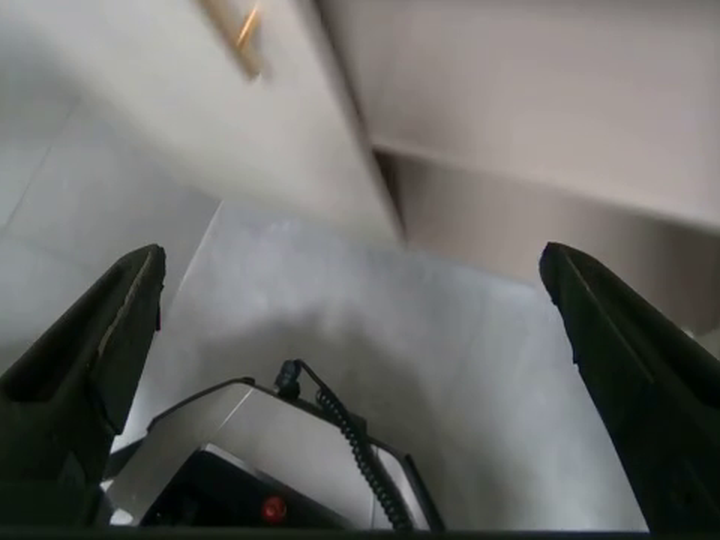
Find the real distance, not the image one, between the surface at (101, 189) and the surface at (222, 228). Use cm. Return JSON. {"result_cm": 30.3}
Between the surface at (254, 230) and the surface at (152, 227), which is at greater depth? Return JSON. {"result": "surface at (254, 230)"}
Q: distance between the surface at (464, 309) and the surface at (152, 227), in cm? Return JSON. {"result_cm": 55.1}
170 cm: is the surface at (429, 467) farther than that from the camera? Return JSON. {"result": false}
